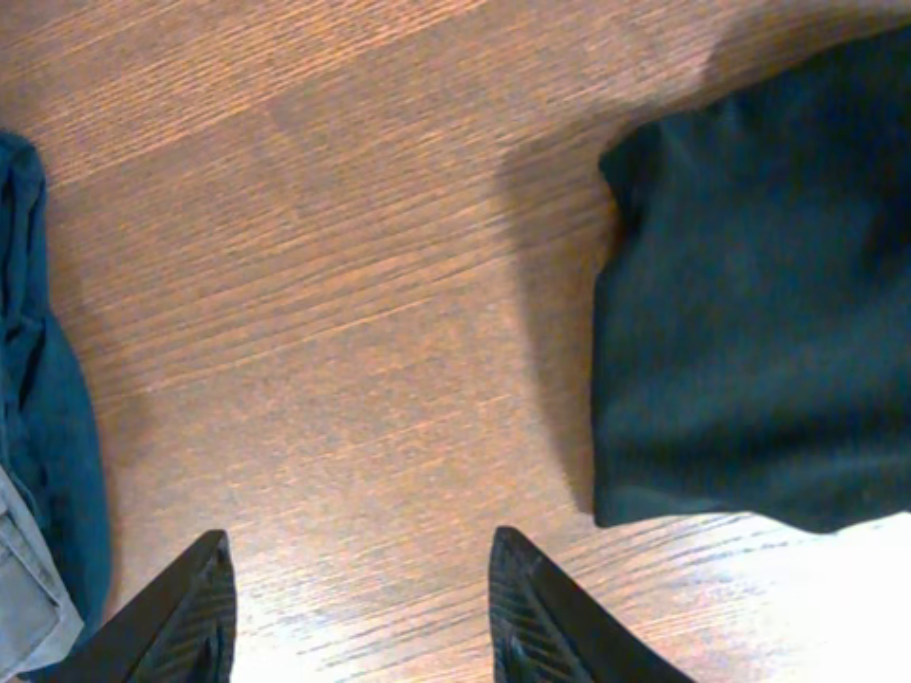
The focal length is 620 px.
(1) How far would my fingertips travel in a straight line to get to the black garment @ (784, 344)?
Solution: 23.2 centimeters
